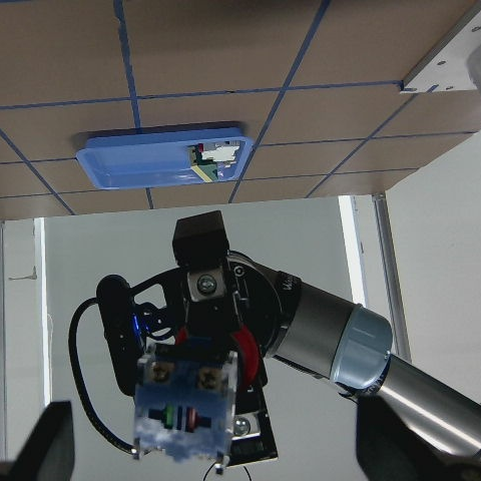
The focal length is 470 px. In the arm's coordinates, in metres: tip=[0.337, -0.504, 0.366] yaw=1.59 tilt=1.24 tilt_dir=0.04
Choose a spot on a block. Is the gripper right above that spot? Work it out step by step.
Block: pixel (181, 411)
Where the gripper would land: above the image
Gap right in the image: about -0.011 m
Gap up in the image: about 0.021 m (as if seen from straight overhead; perspective puts the point's pixel below the landing spot)
Image right, in the arm's axes = (cos(yaw), sin(yaw)) = (cos(1.59), sin(1.59)) = (-0.019, 1.000)
Image up, in the arm's axes = (-sin(yaw), cos(yaw)) = (-1.000, -0.019)
Move = gap right * image right + gap up * image up = -0.011 * (-0.019, 1.000) + 0.021 * (-1.000, -0.019) = (-0.021, -0.011) m
Goal = tip + move = (0.337, -0.504) + (-0.021, -0.011) = (0.316, -0.515) m
Length of the move = sqrt((-0.021)^2 + (-0.011)^2) = 0.024 m
Lined up (within 0.02 m)? 0.024 >= 0.02, so no
